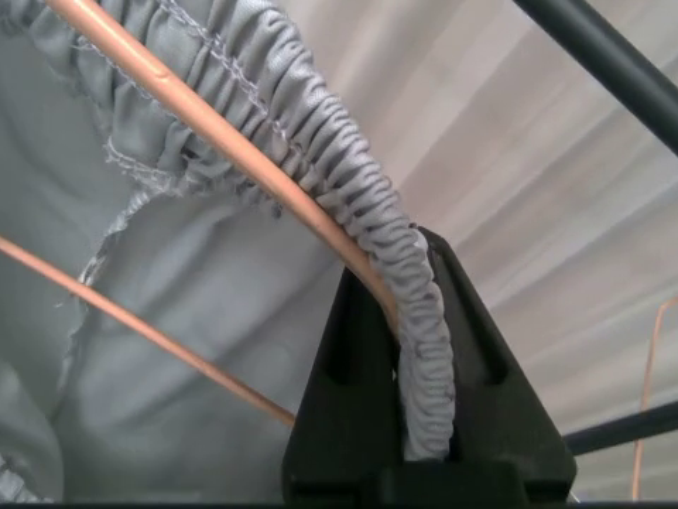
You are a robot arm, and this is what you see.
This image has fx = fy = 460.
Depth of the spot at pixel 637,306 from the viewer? around 95.7 centimetres
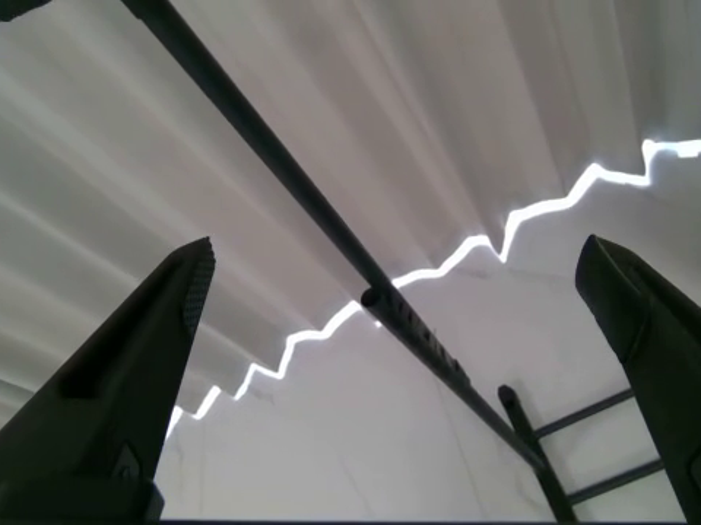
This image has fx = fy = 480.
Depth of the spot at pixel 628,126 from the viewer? around 112.4 centimetres
